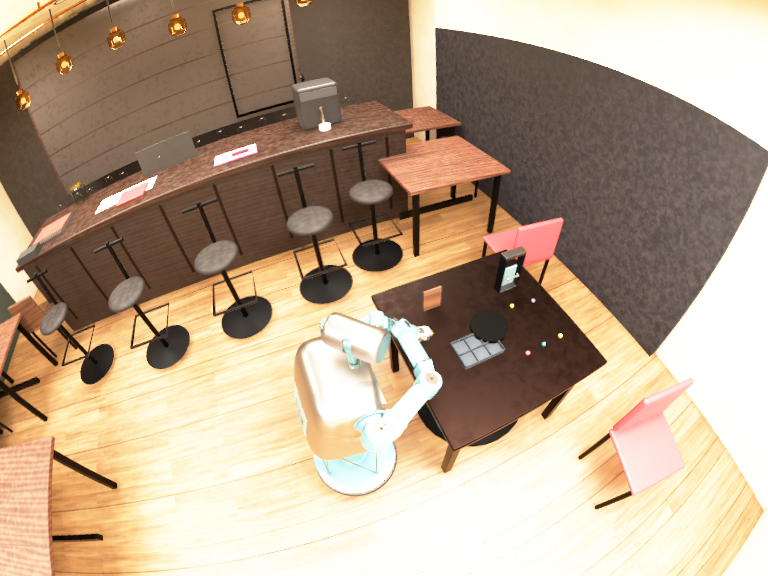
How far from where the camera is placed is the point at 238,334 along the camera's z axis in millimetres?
2663

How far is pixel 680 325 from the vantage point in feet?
6.32

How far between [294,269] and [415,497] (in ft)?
7.39

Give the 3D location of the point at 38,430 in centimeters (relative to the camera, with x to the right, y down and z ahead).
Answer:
(-334.9, 138.1, 194.4)

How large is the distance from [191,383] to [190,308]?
0.86 meters

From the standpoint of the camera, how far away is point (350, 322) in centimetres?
106.8

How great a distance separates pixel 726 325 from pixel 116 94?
576.4cm

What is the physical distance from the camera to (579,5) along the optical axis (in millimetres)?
1633

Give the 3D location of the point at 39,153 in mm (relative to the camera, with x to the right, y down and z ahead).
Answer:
(-4770, -1862, 2823)

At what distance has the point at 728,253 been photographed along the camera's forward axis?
4.625ft

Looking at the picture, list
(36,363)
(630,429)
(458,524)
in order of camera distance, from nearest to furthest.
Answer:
(630,429) < (458,524) < (36,363)

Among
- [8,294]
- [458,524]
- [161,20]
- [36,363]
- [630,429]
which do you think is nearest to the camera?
[630,429]

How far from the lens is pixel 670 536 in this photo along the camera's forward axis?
4.125ft

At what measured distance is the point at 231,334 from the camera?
266.8 centimetres

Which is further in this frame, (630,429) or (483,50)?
(483,50)

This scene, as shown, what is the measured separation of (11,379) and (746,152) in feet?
22.14

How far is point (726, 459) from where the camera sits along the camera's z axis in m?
1.46

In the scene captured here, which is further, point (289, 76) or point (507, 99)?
point (289, 76)

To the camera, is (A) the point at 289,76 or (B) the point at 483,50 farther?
(A) the point at 289,76

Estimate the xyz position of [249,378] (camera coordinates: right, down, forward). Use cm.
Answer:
(-100.6, 67.7, 240.1)

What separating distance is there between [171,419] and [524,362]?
2445 mm

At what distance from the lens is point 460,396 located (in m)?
1.44

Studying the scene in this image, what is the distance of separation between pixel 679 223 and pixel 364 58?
427.3 cm
